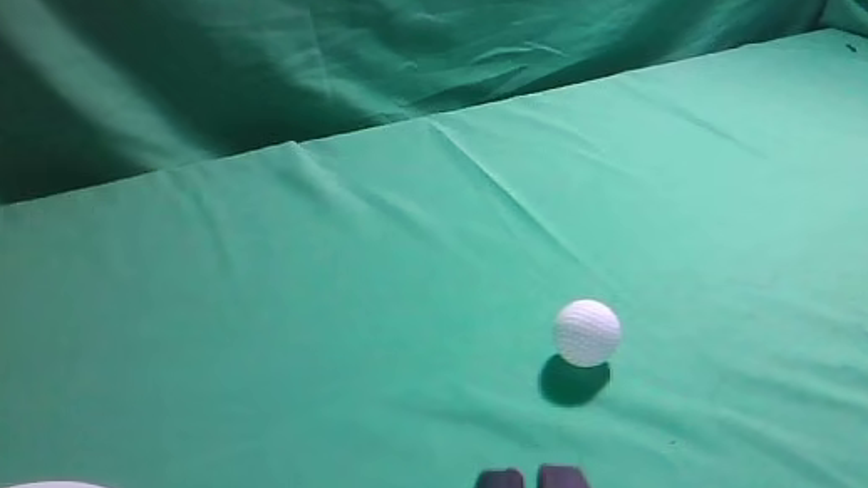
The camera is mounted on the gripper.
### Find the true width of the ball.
3.8 centimeters

